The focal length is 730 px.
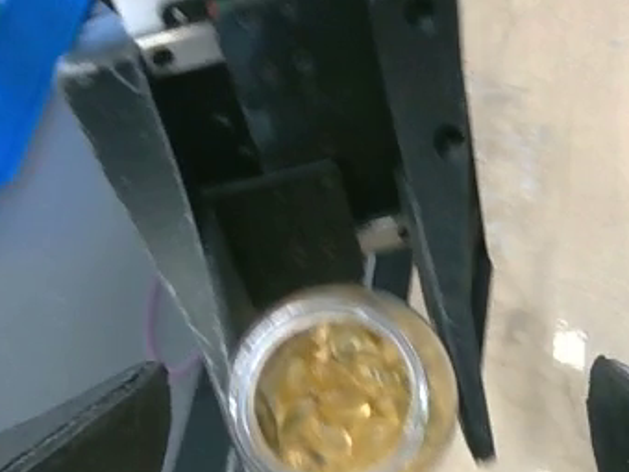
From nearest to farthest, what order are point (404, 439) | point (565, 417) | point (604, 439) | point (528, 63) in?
point (604, 439) < point (404, 439) < point (565, 417) < point (528, 63)

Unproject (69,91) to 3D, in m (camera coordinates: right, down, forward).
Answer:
(-0.058, -0.034, 0.181)

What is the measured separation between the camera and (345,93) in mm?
197

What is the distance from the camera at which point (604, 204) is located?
418 millimetres

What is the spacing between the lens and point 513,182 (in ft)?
1.51

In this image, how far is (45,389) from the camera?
579mm

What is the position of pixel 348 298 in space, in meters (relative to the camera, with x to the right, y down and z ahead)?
(0.009, 0.015, 0.177)

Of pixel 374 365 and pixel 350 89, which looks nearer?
pixel 374 365

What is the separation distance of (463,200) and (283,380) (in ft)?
0.21

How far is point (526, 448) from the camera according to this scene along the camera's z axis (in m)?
0.36

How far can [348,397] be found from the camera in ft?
0.57

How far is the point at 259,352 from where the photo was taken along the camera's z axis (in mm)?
177

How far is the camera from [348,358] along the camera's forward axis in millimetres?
178

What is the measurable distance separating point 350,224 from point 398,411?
0.07m

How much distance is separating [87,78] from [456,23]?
0.291 ft

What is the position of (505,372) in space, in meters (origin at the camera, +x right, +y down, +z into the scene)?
(0.107, 0.076, 0.393)

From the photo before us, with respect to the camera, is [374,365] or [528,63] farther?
[528,63]

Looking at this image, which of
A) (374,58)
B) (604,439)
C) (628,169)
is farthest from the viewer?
(628,169)

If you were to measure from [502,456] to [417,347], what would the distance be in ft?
0.75

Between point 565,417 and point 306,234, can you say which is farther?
point 565,417

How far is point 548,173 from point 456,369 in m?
0.30

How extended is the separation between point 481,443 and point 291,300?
2.33 inches

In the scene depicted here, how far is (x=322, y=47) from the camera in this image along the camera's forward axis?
190 mm
